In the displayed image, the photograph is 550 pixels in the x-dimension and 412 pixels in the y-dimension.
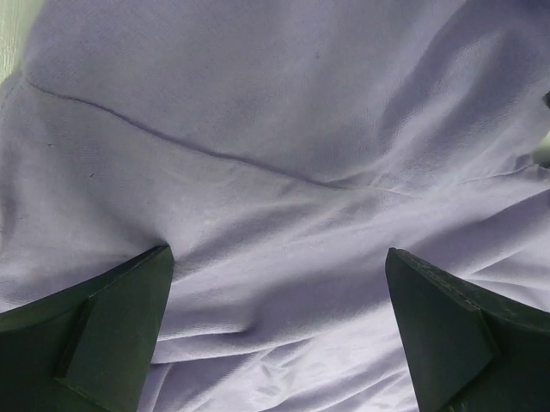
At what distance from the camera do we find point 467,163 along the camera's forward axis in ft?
0.533

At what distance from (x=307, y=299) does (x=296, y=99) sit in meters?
0.115

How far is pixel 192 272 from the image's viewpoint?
15.9 centimetres

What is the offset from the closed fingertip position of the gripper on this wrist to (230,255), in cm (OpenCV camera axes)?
(-2.0, 0.3, 1.1)

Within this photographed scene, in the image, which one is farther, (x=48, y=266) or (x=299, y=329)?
(x=299, y=329)

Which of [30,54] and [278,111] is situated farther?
[278,111]

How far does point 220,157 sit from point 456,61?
91 mm

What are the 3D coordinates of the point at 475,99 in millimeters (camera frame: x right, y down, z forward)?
(78, -41, 142)

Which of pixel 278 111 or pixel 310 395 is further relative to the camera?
pixel 310 395

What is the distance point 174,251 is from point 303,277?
73 mm

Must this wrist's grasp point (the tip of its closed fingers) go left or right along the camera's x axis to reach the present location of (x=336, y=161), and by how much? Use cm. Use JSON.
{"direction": "right", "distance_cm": 2.4}

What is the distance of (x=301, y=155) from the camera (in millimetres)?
141

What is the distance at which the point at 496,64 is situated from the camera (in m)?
0.133

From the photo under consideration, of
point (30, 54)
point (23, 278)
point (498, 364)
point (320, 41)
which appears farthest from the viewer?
point (23, 278)

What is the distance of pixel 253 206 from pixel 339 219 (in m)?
0.041

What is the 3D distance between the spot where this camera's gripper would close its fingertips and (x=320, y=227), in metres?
0.026

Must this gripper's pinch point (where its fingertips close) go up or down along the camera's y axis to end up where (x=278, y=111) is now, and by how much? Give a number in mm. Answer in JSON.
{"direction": "up", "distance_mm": 50}

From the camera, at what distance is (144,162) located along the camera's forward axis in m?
0.121

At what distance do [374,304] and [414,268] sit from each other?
0.104m

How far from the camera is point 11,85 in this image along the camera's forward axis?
95mm

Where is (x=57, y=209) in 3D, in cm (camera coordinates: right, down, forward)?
(-7.0, 0.1, 12.1)

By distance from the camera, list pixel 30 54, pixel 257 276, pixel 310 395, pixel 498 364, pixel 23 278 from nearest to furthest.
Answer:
pixel 498 364
pixel 30 54
pixel 23 278
pixel 257 276
pixel 310 395

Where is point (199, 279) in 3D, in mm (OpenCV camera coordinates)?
(-33, 33, 166)

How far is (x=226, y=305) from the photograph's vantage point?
0.186m

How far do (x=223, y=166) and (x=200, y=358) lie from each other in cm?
12.4

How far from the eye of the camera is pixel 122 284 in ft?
0.340

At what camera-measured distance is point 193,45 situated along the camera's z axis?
0.335 feet
